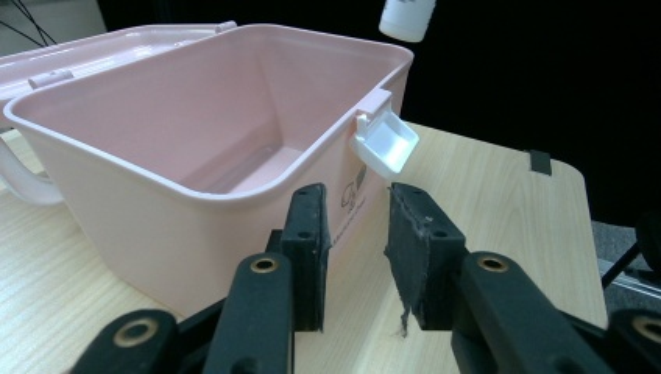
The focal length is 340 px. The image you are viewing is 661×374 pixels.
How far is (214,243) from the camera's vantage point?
13.1 centimetres

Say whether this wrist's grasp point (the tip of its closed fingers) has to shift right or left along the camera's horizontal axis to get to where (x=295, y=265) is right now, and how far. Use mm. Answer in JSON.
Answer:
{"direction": "left", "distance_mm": 18}

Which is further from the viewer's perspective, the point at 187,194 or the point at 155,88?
the point at 155,88

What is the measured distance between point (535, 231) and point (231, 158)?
0.941ft

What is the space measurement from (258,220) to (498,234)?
9.21 inches

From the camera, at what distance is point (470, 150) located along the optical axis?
0.390m

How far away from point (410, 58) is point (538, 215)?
19.0cm

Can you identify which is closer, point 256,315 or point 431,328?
point 256,315

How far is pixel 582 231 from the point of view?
0.962 ft

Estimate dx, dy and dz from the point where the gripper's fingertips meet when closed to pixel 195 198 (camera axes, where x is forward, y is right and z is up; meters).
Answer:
(0.001, -0.055, 0.003)

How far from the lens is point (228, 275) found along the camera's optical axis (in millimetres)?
145

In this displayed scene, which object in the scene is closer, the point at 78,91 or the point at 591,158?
the point at 78,91

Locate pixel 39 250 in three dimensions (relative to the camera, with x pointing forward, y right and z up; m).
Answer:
(0.252, -0.217, -0.048)

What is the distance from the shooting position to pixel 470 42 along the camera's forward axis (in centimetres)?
76.9

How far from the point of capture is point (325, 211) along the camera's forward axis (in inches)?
3.74

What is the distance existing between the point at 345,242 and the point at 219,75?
17.6 centimetres

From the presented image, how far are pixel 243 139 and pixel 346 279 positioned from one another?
0.604 feet

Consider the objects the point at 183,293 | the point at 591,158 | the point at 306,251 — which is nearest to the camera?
the point at 306,251

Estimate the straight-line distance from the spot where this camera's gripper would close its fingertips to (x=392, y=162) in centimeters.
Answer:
7.1

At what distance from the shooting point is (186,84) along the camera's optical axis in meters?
0.262

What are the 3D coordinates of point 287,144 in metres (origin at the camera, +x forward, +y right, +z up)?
(0.369, -0.045, 0.046)

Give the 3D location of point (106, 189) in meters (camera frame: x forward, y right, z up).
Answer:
(0.150, -0.099, -0.001)

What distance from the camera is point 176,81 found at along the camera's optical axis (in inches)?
9.97

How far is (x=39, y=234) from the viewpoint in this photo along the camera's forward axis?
0.868ft

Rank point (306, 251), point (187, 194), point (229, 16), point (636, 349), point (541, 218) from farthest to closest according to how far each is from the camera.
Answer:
point (229, 16) > point (541, 218) > point (187, 194) > point (306, 251) > point (636, 349)

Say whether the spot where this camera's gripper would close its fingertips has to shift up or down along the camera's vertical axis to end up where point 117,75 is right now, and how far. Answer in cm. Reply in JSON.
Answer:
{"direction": "up", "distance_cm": 7.7}

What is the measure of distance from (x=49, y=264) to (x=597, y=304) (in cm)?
39.2
